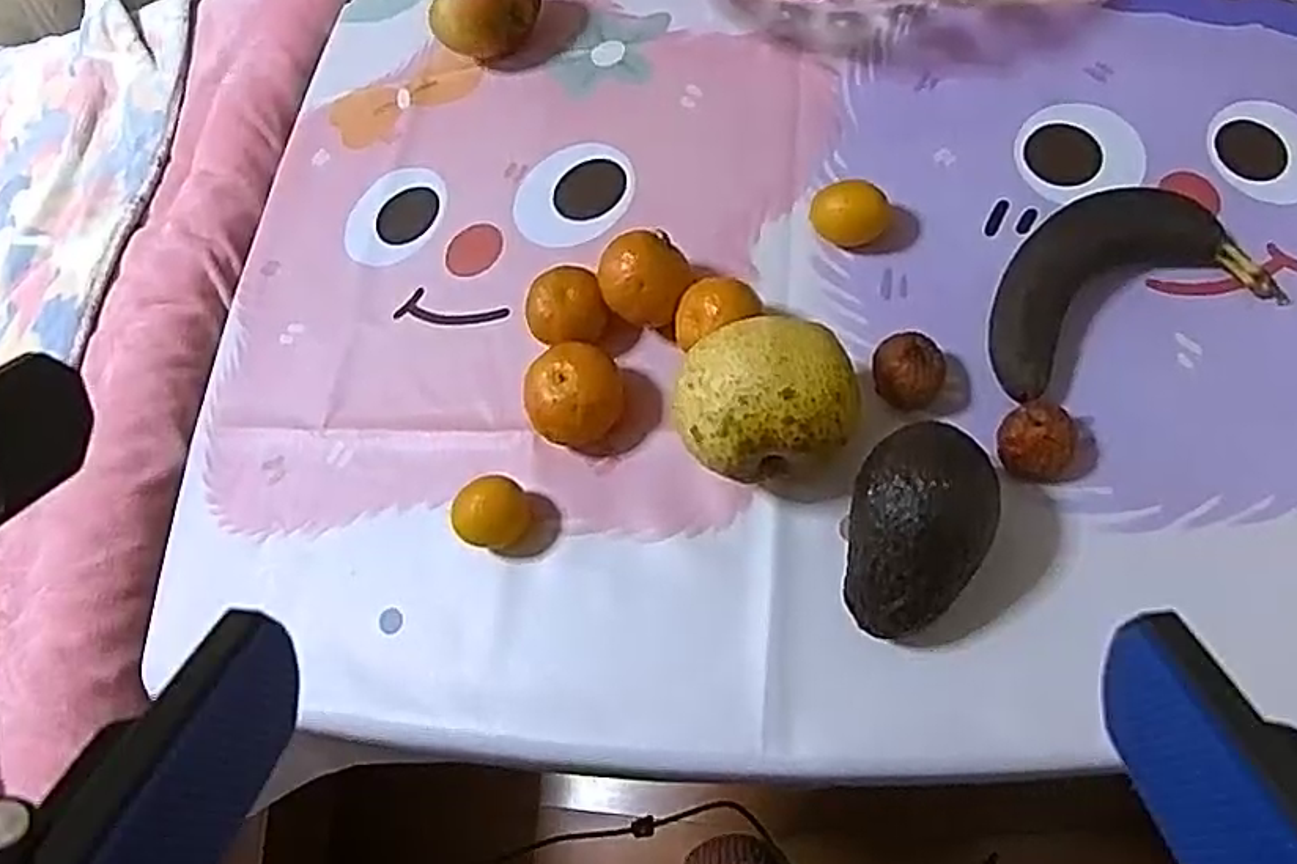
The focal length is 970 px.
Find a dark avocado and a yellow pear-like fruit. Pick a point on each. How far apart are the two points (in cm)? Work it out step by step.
Dark avocado: pixel (929, 493), depth ~ 33.7 cm
Yellow pear-like fruit: pixel (762, 394), depth ~ 35.9 cm
Difference across the image ~ 6.9 cm
Depth difference = 35.9 - 33.7 = 2.2 cm
Total distance = sqrt(difference across the image**2 + depth difference**2) = sqrt(6.9**2 + 2.2**2) = 7.2 cm
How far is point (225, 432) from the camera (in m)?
0.497
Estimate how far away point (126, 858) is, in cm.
7.0
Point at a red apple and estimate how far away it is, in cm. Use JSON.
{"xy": [482, 10], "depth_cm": 54.7}
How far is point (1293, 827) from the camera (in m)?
0.070
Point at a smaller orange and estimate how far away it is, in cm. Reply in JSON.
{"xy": [561, 309], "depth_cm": 44.2}
